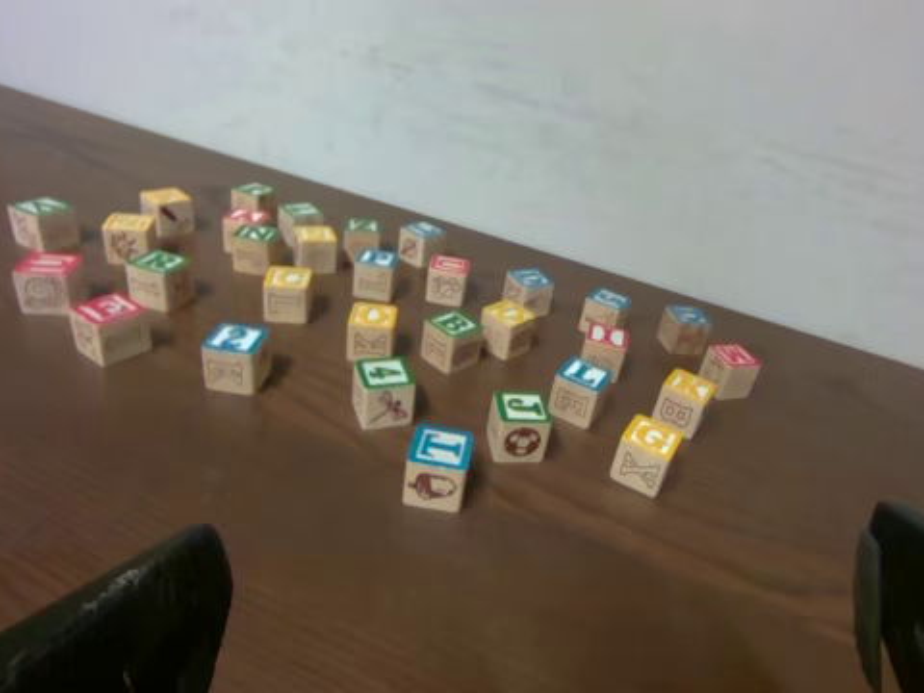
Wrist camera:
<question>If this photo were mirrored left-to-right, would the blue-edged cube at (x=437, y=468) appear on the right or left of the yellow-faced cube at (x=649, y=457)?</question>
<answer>right</answer>
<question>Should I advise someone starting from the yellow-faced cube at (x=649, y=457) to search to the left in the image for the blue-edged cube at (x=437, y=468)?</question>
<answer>yes</answer>
